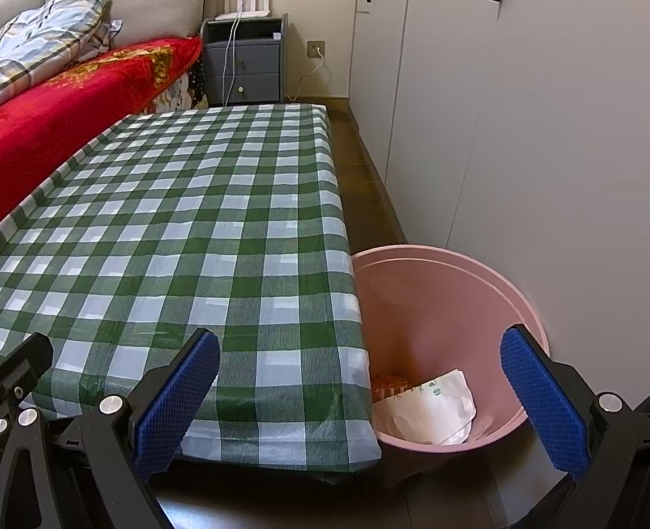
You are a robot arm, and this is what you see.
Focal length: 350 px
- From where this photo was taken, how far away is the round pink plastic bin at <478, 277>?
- Around 15.2 inches
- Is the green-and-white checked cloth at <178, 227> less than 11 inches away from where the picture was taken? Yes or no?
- No
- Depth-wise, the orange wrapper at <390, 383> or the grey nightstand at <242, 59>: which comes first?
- The orange wrapper
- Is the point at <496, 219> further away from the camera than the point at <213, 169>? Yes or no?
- No
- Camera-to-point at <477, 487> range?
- Around 16.0 inches
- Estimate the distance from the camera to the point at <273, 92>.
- Around 50.5 inches
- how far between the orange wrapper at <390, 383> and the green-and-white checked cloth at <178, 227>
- Around 14.2 inches
